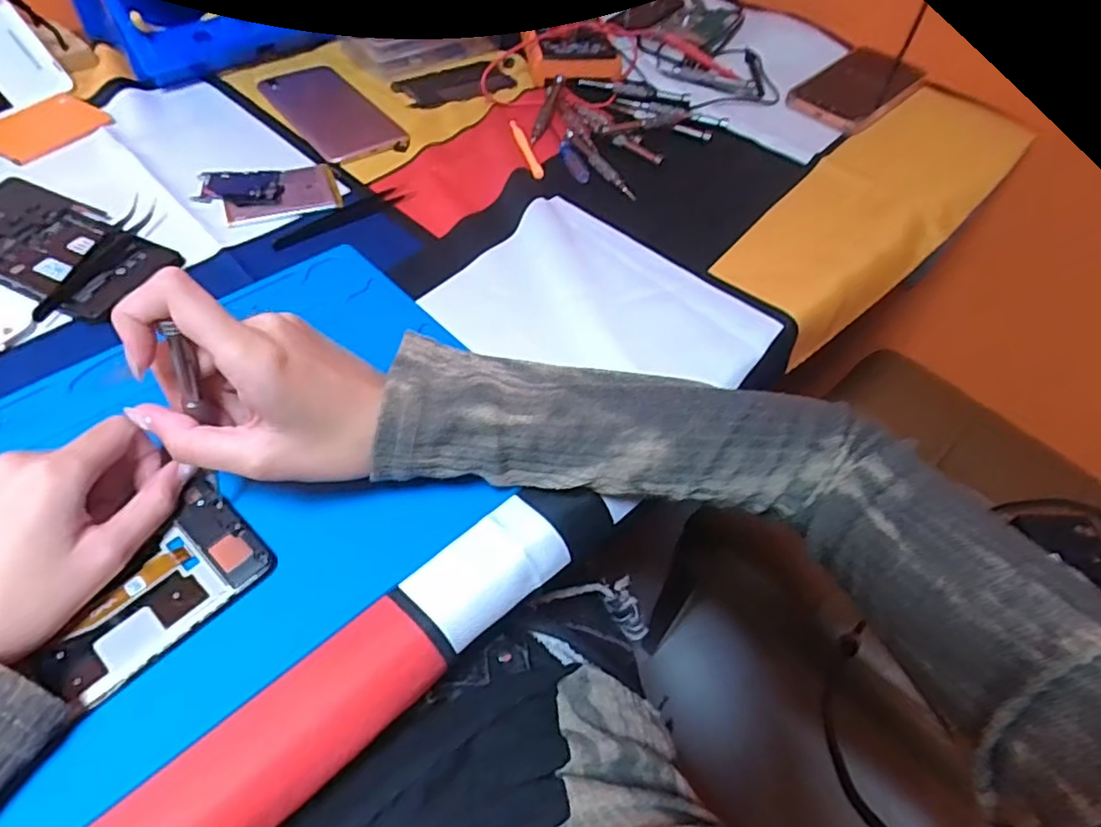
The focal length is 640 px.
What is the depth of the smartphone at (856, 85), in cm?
63.6
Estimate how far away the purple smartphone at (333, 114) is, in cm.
54.9
